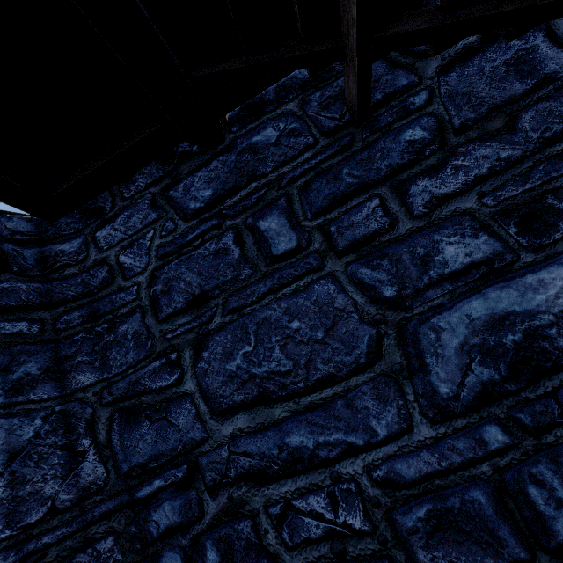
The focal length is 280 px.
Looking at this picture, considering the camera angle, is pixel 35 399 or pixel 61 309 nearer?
pixel 35 399

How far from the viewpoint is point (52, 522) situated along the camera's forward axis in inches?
66.9

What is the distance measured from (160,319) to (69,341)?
0.77 metres

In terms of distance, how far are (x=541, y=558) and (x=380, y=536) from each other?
0.70 m

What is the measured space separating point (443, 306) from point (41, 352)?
280cm

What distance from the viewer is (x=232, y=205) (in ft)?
7.23

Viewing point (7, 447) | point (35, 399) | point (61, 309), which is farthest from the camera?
point (61, 309)

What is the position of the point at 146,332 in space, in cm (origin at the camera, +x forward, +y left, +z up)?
(214, 103, -38)

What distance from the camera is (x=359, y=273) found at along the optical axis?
5.97ft

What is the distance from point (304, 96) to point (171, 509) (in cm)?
311

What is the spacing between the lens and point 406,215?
1827mm

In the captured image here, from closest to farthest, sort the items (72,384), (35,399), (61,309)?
(35,399) → (72,384) → (61,309)

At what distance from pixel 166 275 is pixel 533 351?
93.8 inches

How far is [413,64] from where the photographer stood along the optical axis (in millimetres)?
2076

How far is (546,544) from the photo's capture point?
130 cm

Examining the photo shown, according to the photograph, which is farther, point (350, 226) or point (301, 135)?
point (301, 135)

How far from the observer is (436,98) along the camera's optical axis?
77.4 inches

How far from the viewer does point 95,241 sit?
250 centimetres

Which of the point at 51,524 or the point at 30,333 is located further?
the point at 30,333

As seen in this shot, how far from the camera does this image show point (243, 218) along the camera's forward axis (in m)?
2.15

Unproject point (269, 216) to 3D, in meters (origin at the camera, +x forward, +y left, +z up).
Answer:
(2.09, 0.09, 0.48)

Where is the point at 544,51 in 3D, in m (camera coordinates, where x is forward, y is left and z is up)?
(1.84, -1.72, 1.51)

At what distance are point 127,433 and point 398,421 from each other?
5.94 ft
